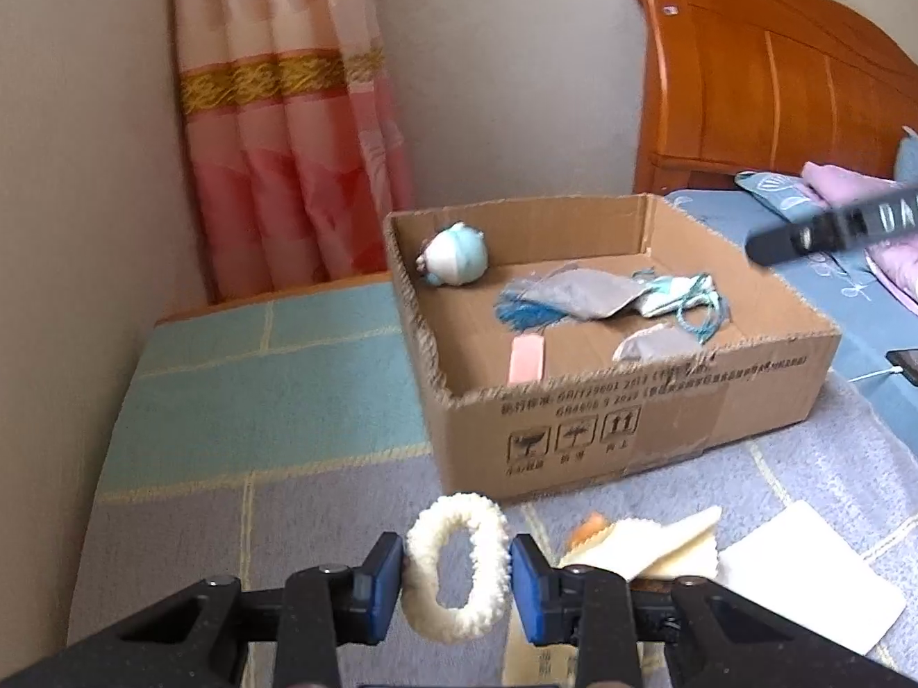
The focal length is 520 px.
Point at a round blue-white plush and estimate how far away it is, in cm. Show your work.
Position in the image: (454, 258)
Opposite edges: (424, 274), (483, 242)
Span in the image = sqrt((483 - 424)^2 + (274 - 242)^2) = 67 px
Real span ≈ 5.4 cm
Distance from the camera = focal length * real span / span in the image = 520 * 5.4 / 67 = 41.9 cm
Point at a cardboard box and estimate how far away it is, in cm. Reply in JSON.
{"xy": [596, 418], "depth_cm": 23.9}
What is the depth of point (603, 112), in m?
1.065
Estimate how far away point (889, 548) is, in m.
0.223
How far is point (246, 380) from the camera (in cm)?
35.0
